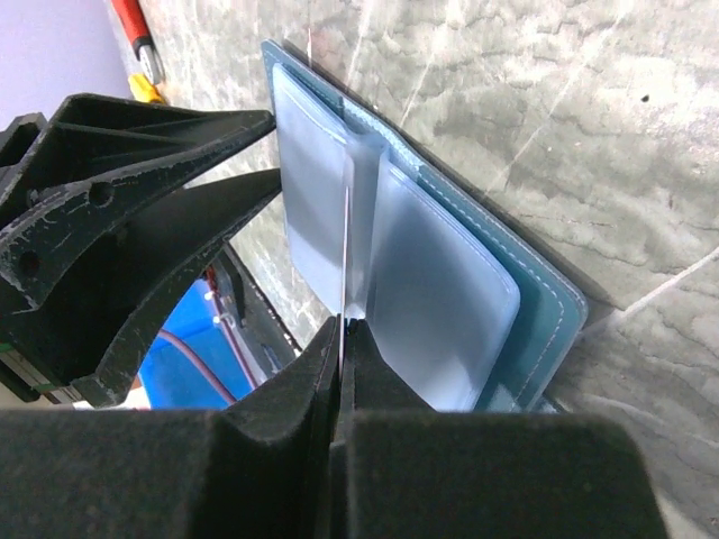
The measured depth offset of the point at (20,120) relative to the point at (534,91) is 8.8 centimetres.
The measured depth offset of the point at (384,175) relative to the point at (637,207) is 6.0 centimetres.
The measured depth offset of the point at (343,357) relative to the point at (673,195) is 2.6 centimetres.
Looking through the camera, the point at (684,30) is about 7.2 centimetres away.
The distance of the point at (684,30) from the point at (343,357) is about 8.5 centimetres.
